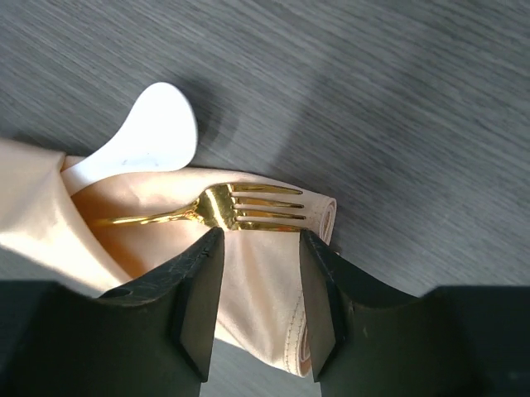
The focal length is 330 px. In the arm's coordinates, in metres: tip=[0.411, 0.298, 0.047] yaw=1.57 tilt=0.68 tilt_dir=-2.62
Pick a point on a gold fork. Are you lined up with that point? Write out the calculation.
Gold fork: pixel (212, 208)
Going straight down, the gripper lands at: (271, 225)
Error right in the image ≈ -0.033 m
Error up in the image ≈ 0.004 m
Image right, in the arm's axes = (cos(yaw), sin(yaw)) = (cos(1.57), sin(1.57)) = (0.001, 1.000)
Image up, in the arm's axes = (-sin(yaw), cos(yaw)) = (-1.000, 0.001)
Move = error right × image right + error up × image up = -0.033 × (0.001, 1.000) + 0.004 × (-1.000, 0.001) = (-0.004, -0.033) m
Goal = tip + move = (0.411, 0.298) + (-0.004, -0.033) = (0.407, 0.265) m
Length of the move = √((-0.004)² + (-0.033)²) = 0.033 m
Lined up (within 0.02 m)? 0.033 ≥ 0.02, so no
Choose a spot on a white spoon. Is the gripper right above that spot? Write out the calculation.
White spoon: pixel (155, 140)
Going straight down, the gripper lands at: (271, 225)
Error right in the image ≈ -0.069 m
Error up in the image ≈ 0.039 m
Image right, in the arm's axes = (cos(yaw), sin(yaw)) = (cos(1.57), sin(1.57)) = (0.001, 1.000)
Image up, in the arm's axes = (-sin(yaw), cos(yaw)) = (-1.000, 0.001)
Move = error right × image right + error up × image up = -0.069 × (0.001, 1.000) + 0.039 × (-1.000, 0.001) = (-0.039, -0.069) m
Goal = tip + move = (0.411, 0.298) + (-0.039, -0.069) = (0.372, 0.229) m
Length of the move = √((-0.039)² + (-0.069)²) = 0.079 m
Lined up (within 0.02 m)? 0.079 ≥ 0.02, so no
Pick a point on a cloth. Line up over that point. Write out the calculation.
Cloth: pixel (45, 227)
Going straight down, the gripper lands at: (271, 225)
Error right in the image ≈ -0.141 m
Error up in the image ≈ -0.016 m
Image right, in the arm's axes = (cos(yaw), sin(yaw)) = (cos(1.57), sin(1.57)) = (0.001, 1.000)
Image up, in the arm's axes = (-sin(yaw), cos(yaw)) = (-1.000, 0.001)
Move = error right × image right + error up × image up = -0.141 × (0.001, 1.000) + (-0.016) × (-1.000, 0.001) = (0.016, -0.141) m
Goal = tip + move = (0.411, 0.298) + (0.016, -0.141) = (0.427, 0.157) m
Length of the move = √(0.016² + (-0.141)²) = 0.142 m
Lined up to begin with (within 0.02 m)? 0.142 ≥ 0.02, so no
